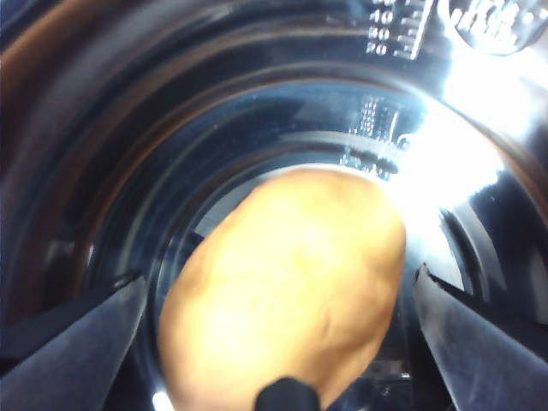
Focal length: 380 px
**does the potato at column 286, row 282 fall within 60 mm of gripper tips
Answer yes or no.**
Yes.

